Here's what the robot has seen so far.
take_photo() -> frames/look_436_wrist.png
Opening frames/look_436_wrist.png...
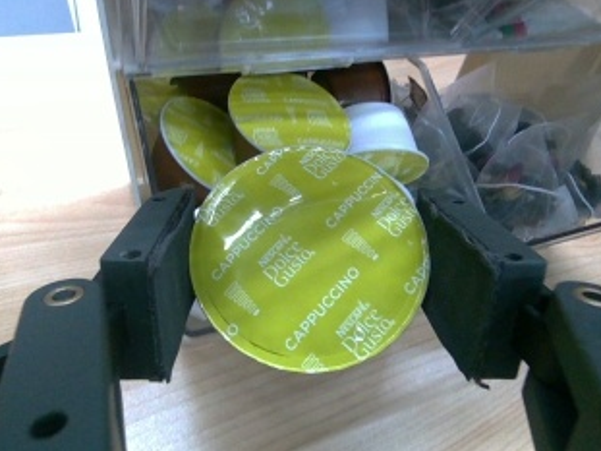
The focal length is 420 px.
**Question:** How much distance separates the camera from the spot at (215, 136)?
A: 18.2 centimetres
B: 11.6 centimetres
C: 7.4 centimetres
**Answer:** A: 18.2 centimetres

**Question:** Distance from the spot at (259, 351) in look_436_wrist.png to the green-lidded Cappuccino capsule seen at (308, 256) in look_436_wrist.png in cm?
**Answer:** 2.0 centimetres.

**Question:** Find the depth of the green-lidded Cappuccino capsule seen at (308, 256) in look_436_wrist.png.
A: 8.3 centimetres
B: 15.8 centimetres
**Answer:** A: 8.3 centimetres

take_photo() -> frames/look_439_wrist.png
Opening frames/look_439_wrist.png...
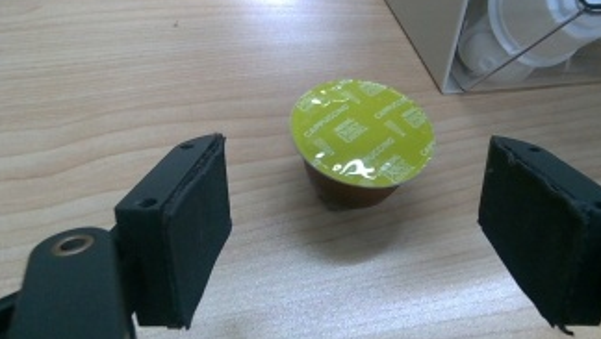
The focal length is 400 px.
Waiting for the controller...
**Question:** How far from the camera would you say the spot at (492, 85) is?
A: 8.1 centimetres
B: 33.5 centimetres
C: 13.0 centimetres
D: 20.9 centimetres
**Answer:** D: 20.9 centimetres

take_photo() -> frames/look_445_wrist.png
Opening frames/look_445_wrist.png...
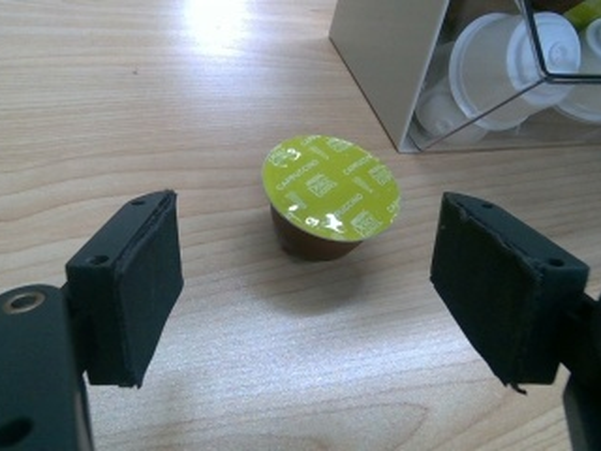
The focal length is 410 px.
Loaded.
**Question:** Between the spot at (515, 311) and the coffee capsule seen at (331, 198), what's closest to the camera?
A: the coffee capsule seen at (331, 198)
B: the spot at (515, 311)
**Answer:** B: the spot at (515, 311)

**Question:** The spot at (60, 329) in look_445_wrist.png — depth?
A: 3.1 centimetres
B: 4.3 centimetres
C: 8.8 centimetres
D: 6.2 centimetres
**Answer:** D: 6.2 centimetres

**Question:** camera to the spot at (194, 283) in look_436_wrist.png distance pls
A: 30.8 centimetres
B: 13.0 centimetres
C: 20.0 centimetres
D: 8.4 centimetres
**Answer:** D: 8.4 centimetres

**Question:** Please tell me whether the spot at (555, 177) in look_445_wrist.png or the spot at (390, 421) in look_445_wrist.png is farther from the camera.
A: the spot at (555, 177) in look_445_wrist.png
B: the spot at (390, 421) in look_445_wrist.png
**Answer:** A: the spot at (555, 177) in look_445_wrist.png

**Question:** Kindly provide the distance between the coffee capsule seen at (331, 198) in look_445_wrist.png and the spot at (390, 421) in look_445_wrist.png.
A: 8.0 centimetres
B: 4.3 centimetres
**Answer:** A: 8.0 centimetres

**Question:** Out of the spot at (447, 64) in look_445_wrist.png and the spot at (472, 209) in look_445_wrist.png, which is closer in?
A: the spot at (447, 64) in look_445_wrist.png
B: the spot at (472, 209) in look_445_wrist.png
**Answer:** B: the spot at (472, 209) in look_445_wrist.png

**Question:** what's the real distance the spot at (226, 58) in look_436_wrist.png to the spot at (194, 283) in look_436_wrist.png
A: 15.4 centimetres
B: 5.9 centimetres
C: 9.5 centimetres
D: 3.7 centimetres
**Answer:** C: 9.5 centimetres

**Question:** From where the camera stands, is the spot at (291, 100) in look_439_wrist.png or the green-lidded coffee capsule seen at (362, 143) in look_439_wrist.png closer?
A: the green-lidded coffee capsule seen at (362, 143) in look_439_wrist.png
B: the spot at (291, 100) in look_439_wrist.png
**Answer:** A: the green-lidded coffee capsule seen at (362, 143) in look_439_wrist.png

